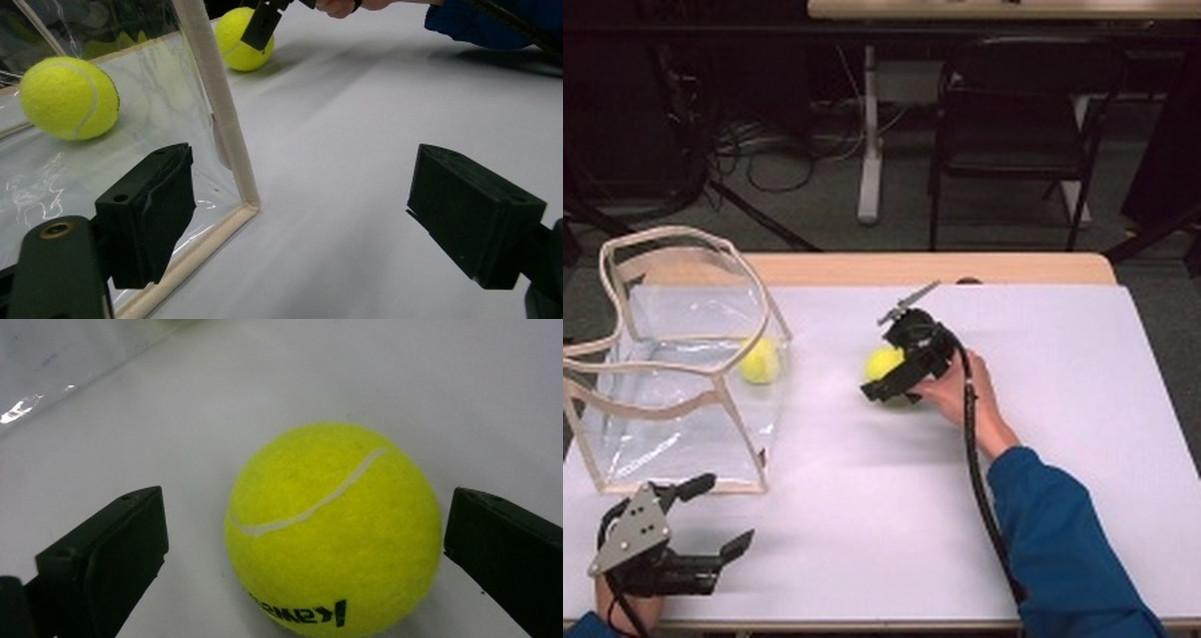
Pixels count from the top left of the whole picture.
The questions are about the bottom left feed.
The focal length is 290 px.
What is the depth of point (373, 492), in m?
0.066
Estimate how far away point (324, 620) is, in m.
0.070
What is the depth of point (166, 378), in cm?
16.6
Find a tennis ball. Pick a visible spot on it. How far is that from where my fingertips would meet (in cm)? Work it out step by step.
Where the fingertips would meet: pixel (303, 495), depth ≈ 11.2 cm
Tennis ball: pixel (332, 530), depth ≈ 6.4 cm
Ahead = object depth - fingertip depth = 6.4 - 11.2 = -4.8 cm
Right of the fingertips ≈ 0.3 cm
Down from the fingertips ≈ 0.5 cm
Distance = sqrt(ahead^2 + right^2 + down^2) = sqrt((-4.8)^2 + 0.3^2 + 0.5^2) = 4.8 cm
